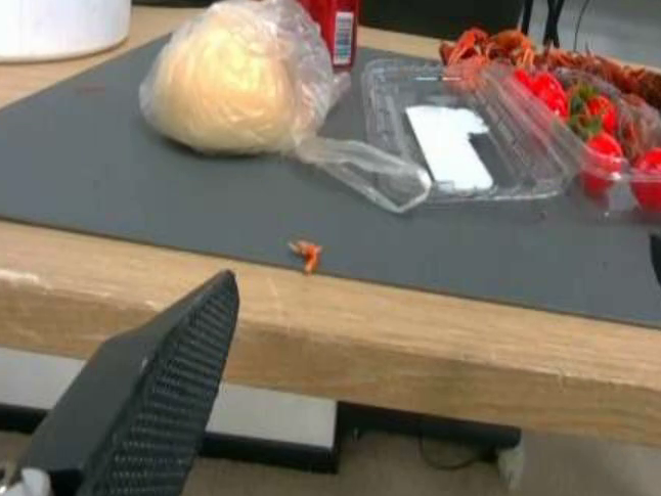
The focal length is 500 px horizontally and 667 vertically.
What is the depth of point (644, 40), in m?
2.69
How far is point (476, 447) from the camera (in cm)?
122.5
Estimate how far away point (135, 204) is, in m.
0.23
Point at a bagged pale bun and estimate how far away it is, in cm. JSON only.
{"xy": [217, 91], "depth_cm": 25.9}
